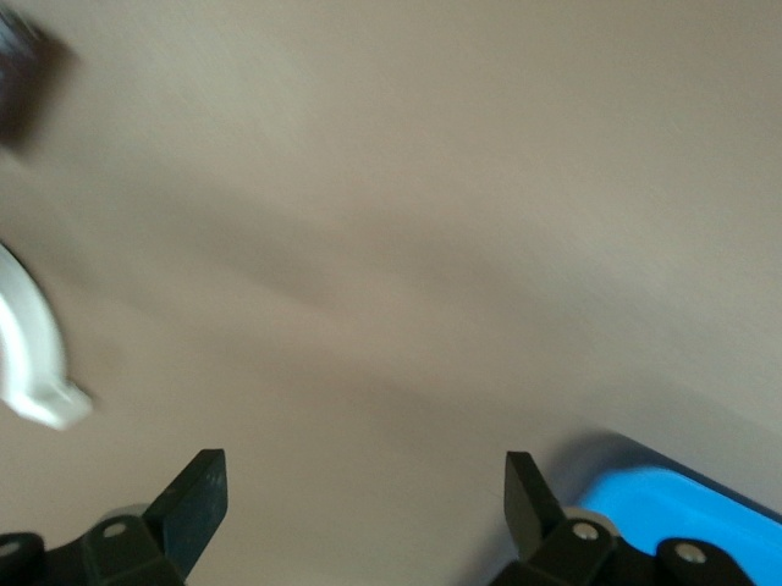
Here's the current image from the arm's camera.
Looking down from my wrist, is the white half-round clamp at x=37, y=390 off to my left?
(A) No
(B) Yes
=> B
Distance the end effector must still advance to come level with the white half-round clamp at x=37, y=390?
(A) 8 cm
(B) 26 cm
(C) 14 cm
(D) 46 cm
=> A
